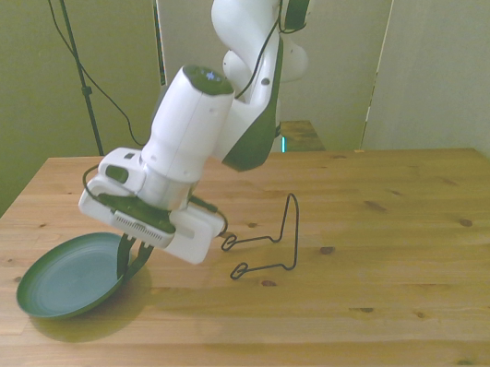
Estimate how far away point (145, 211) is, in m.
0.511
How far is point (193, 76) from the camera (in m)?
0.424
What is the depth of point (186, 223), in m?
0.504
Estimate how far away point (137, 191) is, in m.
0.473
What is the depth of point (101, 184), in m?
0.499
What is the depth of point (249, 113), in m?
0.523
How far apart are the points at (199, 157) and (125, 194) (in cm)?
12.0
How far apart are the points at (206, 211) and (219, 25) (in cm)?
32.5
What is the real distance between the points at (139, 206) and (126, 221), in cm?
3.3
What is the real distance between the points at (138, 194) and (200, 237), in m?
0.107
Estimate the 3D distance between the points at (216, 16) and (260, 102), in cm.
18.1
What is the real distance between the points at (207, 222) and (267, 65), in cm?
27.0
